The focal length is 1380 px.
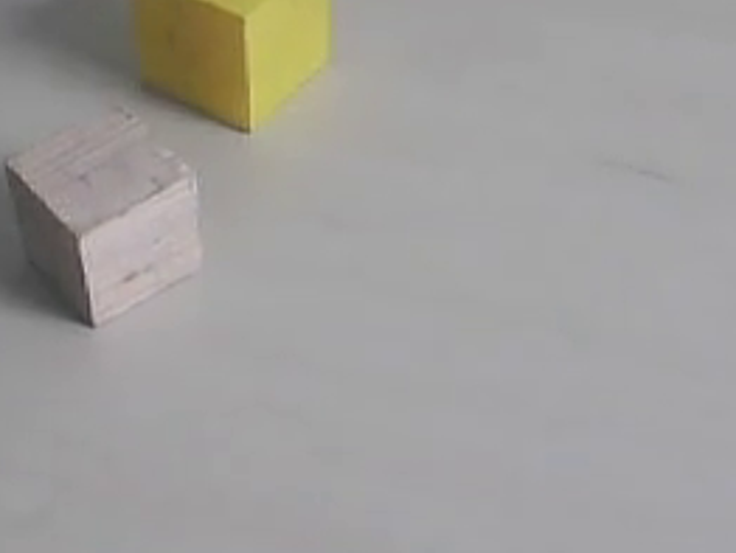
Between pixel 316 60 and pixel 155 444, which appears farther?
pixel 316 60

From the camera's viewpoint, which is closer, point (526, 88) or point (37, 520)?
point (37, 520)

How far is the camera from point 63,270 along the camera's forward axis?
1.639 feet

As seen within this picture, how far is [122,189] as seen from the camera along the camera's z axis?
0.484m

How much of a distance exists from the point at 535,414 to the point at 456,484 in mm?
41

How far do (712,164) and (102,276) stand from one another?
0.251m

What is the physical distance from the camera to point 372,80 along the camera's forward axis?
1.979 ft

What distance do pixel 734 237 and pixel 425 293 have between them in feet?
0.407

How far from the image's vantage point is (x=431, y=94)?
1.962 feet

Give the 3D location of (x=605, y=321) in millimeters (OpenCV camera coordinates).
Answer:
(87, 17, 511)

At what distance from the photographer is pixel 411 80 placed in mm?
604

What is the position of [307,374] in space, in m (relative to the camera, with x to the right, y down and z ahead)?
(-0.022, 0.035, 0.491)

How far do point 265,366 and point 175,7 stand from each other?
0.158 m

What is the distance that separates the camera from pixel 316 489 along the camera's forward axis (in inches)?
18.04

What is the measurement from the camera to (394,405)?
483 millimetres

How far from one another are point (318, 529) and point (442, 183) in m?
0.170

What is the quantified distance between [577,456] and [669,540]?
0.042 meters

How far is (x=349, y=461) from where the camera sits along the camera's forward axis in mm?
466

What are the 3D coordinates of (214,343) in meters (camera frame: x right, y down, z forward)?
(-0.056, 0.025, 0.500)

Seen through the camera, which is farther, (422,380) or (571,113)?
(571,113)

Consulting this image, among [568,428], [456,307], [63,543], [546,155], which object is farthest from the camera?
[546,155]

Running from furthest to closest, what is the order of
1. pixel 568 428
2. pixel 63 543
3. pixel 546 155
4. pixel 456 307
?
pixel 546 155 → pixel 456 307 → pixel 568 428 → pixel 63 543

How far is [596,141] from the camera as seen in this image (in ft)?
1.899
